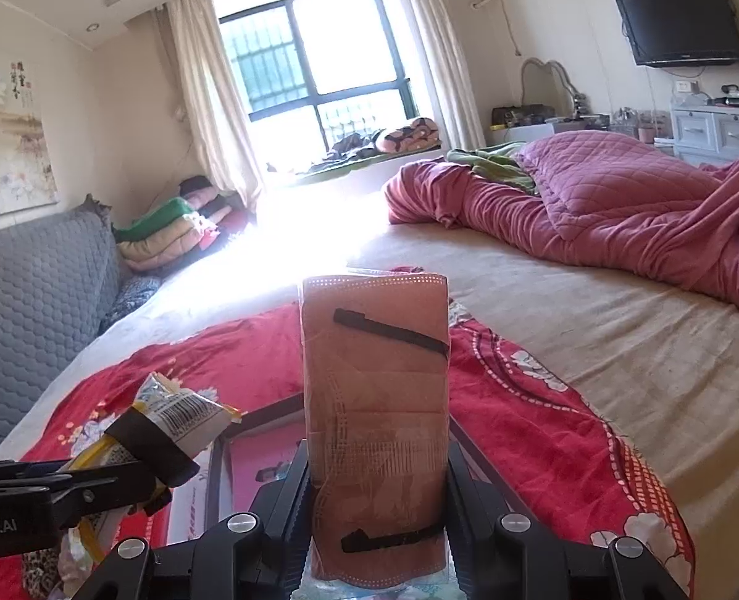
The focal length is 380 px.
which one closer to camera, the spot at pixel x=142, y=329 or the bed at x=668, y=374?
The nearer one is the bed at x=668, y=374.
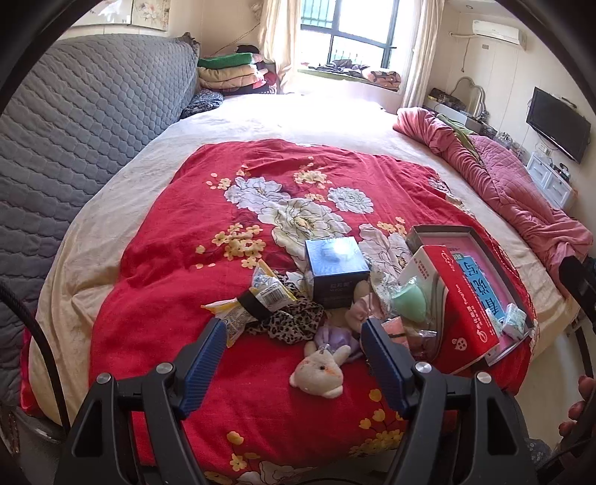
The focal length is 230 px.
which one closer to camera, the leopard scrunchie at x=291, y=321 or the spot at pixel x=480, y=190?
The nearer one is the leopard scrunchie at x=291, y=321.
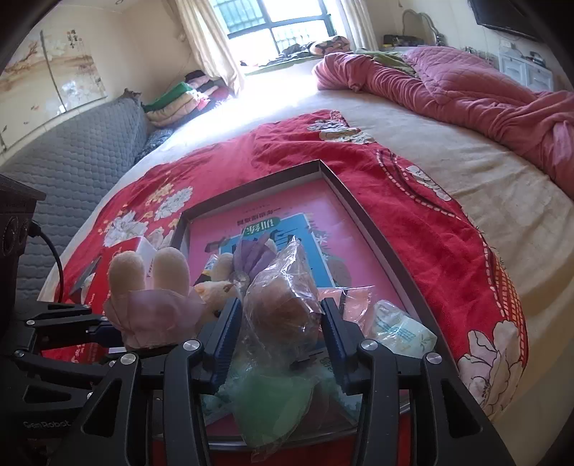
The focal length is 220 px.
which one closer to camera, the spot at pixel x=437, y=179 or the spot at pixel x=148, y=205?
The nearer one is the spot at pixel x=437, y=179.
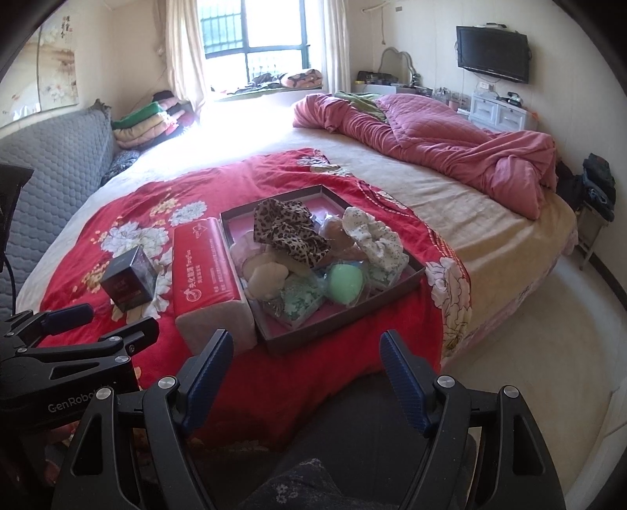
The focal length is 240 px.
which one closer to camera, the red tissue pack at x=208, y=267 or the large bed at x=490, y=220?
The nearer one is the red tissue pack.
